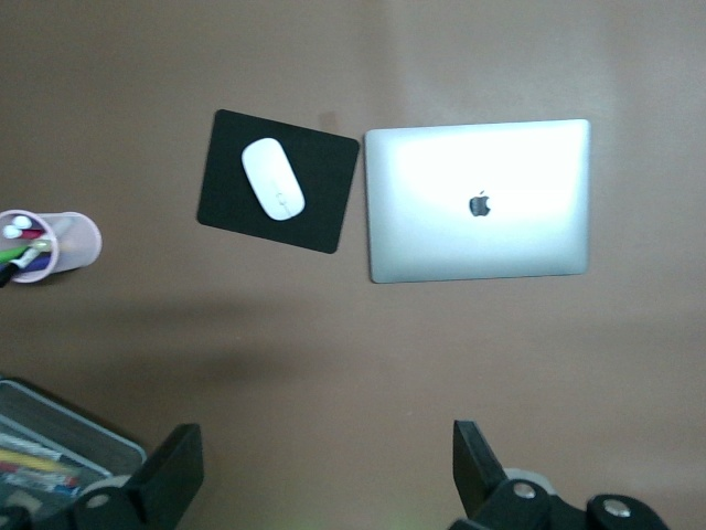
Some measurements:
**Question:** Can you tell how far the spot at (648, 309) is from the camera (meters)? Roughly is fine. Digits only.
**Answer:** 0.61

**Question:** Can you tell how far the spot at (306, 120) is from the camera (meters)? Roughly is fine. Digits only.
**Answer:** 0.59

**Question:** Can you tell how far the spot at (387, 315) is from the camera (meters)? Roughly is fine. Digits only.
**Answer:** 0.62

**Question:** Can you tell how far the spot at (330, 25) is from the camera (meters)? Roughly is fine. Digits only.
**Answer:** 0.57

